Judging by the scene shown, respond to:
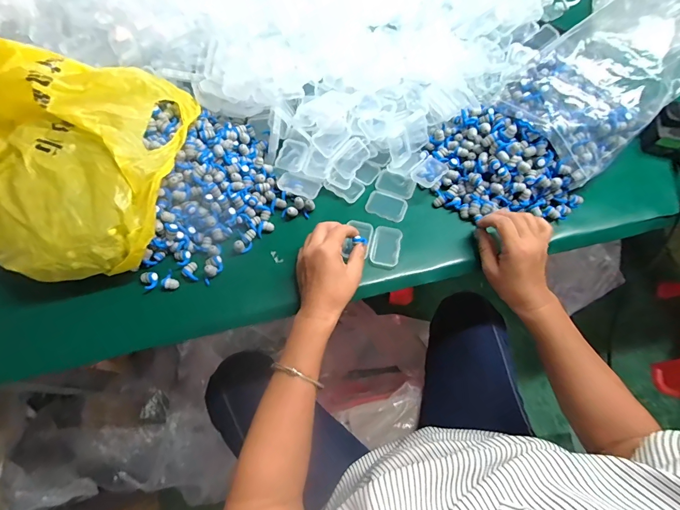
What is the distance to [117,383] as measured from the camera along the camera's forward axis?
2.291 feet

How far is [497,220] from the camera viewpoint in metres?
0.42

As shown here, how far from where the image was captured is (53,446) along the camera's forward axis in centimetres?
67.1

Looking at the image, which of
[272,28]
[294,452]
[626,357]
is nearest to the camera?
[294,452]

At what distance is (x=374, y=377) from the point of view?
0.79 m

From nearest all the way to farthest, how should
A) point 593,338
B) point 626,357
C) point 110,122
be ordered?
point 110,122 → point 626,357 → point 593,338

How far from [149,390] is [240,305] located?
0.52 m

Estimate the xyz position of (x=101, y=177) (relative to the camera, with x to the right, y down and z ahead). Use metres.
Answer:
(-0.265, -0.086, 0.387)

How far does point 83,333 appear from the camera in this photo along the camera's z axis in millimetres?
440

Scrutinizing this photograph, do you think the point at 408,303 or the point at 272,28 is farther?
the point at 408,303

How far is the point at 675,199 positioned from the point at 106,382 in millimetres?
1002

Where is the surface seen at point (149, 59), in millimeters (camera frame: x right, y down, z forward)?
(-273, -280, 499)

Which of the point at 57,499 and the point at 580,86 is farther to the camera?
the point at 57,499

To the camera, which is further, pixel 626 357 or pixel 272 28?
pixel 626 357

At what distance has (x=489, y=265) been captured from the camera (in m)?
0.43

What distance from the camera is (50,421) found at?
712 millimetres

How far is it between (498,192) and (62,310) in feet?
1.94

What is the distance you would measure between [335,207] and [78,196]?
0.30m

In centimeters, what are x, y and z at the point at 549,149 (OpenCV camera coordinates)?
(27.9, -14.0, 46.4)

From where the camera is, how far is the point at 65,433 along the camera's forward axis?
68.8 cm

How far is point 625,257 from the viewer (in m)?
1.14

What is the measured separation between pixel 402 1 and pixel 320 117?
30.2cm

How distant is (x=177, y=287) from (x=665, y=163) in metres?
0.71
